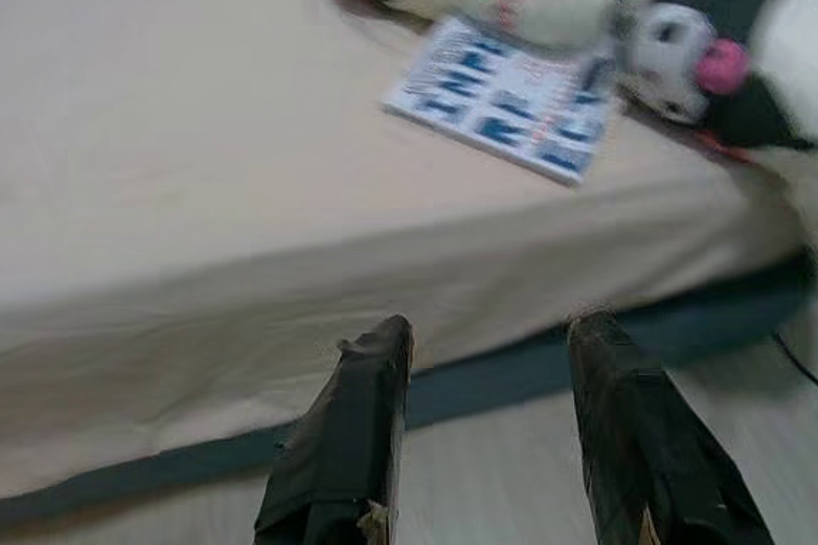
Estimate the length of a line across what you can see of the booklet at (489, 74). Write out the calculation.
Real span: about 20.1 cm
Edge pixels: (424, 47), (606, 123)
Span in the image = sqrt((606 - 424)^2 + (123 - 47)^2) = 197 px
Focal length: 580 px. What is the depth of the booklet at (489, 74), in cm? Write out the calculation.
Distance from the camera = focal length * real span / span in the image = 580 * 20.1 / 197 = 59.2 cm
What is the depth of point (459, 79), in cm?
58.0
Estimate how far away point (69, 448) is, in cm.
59.8
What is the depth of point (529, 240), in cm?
57.1
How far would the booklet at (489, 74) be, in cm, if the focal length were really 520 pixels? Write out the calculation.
Distance from the camera = focal length * real span / span in the image = 520 * 20.1 / 197 = 53.1 cm
